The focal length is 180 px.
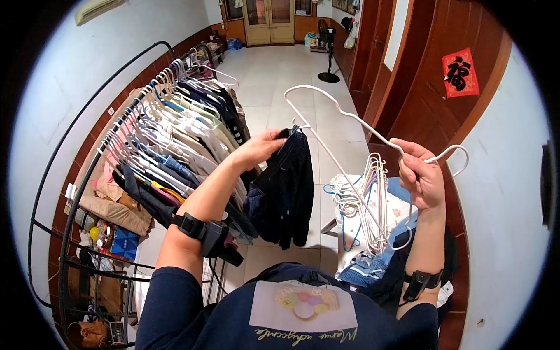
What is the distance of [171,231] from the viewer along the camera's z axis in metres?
0.27

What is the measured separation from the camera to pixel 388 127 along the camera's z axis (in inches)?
68.92

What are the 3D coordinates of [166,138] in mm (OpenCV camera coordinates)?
(-356, -146, 456)

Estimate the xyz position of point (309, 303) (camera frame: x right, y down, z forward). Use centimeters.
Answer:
(4.1, 17.4, 22.1)

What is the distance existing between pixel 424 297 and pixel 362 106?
2.30 meters

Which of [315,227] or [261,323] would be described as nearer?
[261,323]

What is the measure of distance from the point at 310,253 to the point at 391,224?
2.725 feet

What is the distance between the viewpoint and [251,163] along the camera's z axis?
1.140 feet

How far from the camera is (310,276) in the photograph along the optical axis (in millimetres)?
370

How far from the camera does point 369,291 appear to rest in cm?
51.6

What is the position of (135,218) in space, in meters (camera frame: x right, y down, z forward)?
(-1.538, 0.350, 1.402)

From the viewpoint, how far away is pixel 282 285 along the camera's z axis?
0.26m

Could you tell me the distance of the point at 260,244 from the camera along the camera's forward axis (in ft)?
4.71

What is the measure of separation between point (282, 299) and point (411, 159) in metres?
0.28

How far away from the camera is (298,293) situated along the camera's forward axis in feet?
0.79

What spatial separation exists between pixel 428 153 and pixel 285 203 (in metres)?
0.35

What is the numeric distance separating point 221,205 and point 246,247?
126.2 cm

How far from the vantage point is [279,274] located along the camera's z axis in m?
0.39

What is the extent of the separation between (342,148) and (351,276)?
1665mm
